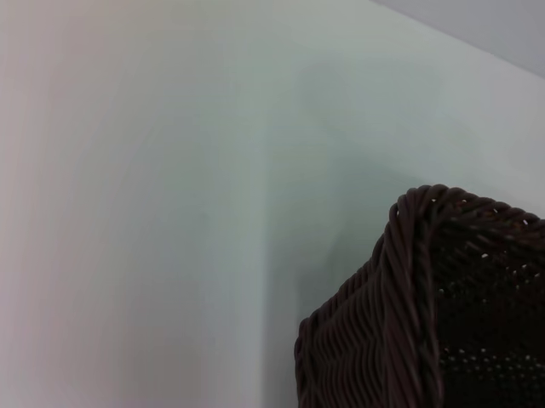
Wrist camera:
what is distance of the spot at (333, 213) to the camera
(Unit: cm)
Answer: Approx. 35.0 cm
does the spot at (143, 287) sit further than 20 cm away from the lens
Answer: Yes
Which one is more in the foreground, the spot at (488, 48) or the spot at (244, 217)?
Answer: The spot at (244, 217)
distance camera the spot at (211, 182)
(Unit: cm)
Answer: Approx. 31.5 cm
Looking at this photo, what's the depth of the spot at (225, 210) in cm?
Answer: Approx. 31.2 cm
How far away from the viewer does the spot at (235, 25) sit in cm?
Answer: Approx. 37.5 cm
